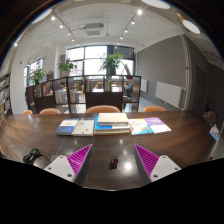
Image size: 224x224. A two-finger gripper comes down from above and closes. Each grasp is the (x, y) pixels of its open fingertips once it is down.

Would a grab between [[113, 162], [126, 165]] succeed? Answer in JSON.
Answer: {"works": false, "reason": "finger_hits_object"}

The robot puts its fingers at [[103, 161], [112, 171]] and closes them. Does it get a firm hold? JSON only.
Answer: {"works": false, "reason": "misses"}

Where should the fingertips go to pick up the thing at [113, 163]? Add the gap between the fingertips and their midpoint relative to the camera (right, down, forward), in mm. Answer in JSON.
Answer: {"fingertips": [[108, 162], [120, 163]], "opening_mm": 52, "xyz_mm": [9, 226, 336]}

